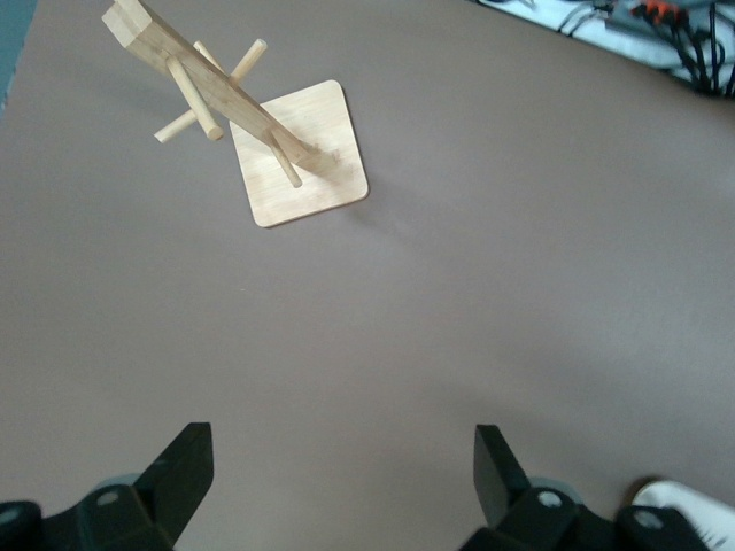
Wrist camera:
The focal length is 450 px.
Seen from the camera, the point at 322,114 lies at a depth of 0.588 m.
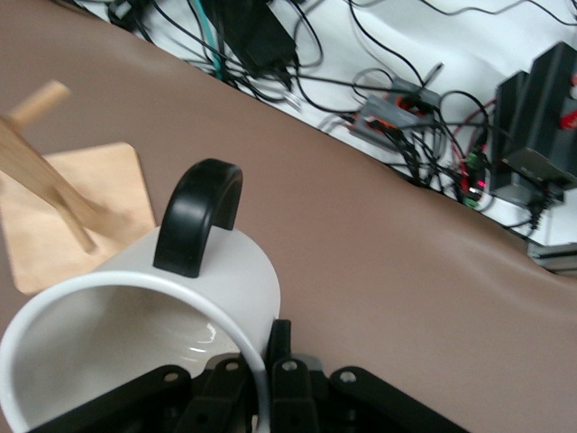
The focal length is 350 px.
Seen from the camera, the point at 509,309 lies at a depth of 0.593 m.
